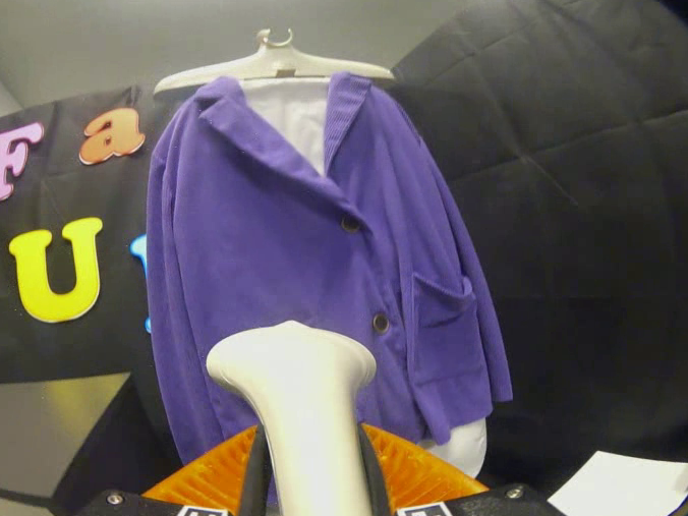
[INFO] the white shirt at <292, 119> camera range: 398 mm
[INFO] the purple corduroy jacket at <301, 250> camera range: 348 mm
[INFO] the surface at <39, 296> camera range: 624 mm
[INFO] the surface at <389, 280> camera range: 358 mm
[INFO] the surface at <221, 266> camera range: 321 mm
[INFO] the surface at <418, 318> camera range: 355 mm
